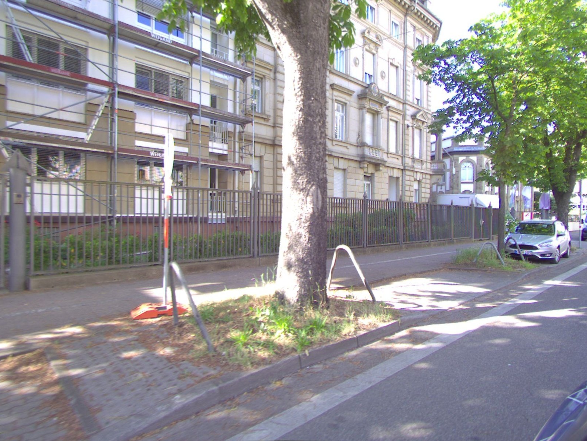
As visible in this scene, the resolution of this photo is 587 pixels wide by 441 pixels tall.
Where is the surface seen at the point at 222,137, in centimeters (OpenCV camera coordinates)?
(-318, -355, 1612)

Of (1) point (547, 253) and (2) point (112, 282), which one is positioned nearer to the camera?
(2) point (112, 282)

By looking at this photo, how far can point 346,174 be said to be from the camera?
2212 cm

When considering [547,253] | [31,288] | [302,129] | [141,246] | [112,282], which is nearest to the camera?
[302,129]

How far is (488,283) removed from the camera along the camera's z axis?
8604mm

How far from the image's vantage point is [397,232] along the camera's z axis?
49.8ft

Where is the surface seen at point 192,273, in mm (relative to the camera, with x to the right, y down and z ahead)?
(-2316, 1162, 8268)

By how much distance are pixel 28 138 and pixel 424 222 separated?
15050 mm

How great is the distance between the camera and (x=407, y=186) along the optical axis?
26.5 metres

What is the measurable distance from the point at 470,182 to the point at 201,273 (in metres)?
36.3

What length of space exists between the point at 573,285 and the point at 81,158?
1450 centimetres

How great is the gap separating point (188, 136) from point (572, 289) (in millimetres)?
13183

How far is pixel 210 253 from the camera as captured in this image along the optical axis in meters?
9.44

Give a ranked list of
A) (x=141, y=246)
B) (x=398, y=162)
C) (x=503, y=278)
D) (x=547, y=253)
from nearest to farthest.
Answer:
(x=141, y=246) → (x=503, y=278) → (x=547, y=253) → (x=398, y=162)

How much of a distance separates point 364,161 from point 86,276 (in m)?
18.5

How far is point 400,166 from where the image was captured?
26127 mm

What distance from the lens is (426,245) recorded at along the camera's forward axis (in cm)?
1635

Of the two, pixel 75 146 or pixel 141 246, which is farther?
pixel 75 146

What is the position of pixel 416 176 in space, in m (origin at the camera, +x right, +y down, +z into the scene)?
(9.29, -3.16, 27.59)

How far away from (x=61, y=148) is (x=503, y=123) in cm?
1482

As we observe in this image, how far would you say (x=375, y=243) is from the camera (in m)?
13.9

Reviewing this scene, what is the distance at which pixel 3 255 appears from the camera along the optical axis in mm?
6104

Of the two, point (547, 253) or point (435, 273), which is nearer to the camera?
point (435, 273)
